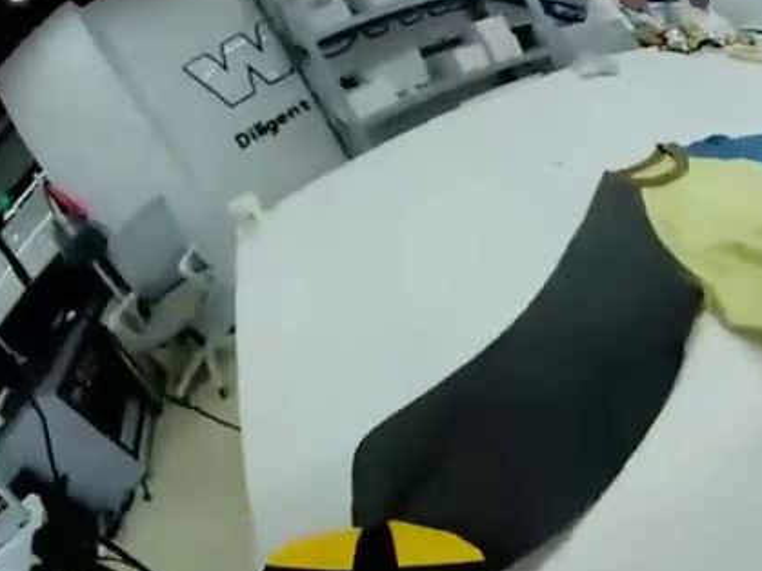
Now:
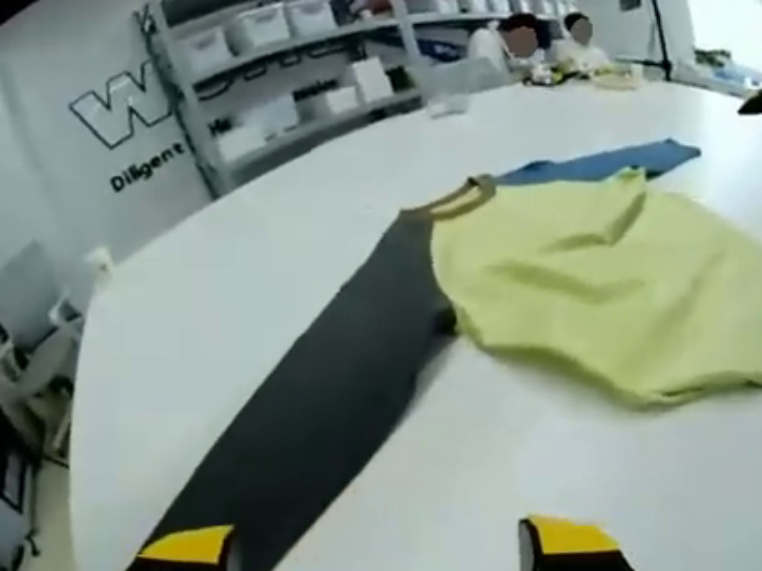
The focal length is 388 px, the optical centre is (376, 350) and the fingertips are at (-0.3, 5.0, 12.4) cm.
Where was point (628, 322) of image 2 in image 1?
out of view
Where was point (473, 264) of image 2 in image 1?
[700, 239]
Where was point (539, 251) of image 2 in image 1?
[753, 233]
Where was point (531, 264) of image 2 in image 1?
[751, 246]
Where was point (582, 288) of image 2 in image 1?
out of view
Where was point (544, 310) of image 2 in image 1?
out of view
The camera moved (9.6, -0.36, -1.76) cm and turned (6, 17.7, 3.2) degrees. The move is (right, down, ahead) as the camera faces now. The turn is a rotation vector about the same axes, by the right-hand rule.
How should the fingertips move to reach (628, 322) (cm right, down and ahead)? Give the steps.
Match in image 1: out of view, so can't triangulate
Estimated depth ≈ 22.8 cm
Right of the camera ≈ 17.5 cm
Down from the camera ≈ -1.9 cm
From the fingertips = (right, down, depth) - fingertips = (17.5, -1.9, 22.8) - (-0.3, 5.0, 12.4) = (17.8, -6.9, 10.4) cm
Between the fingers? no
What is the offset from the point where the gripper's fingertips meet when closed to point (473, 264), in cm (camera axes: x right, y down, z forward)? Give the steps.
Match in image 1: (700, 239)
Lens distortion: too large to triangulate
Estimated depth ≈ 32.2 cm
Right of the camera ≈ 8.4 cm
Down from the camera ≈ -7.4 cm
From the fingertips = (right, down, depth) - fingertips = (8.4, -7.4, 32.2) - (-0.3, 5.0, 12.4) = (8.7, -12.4, 19.8) cm
Between the fingers? no
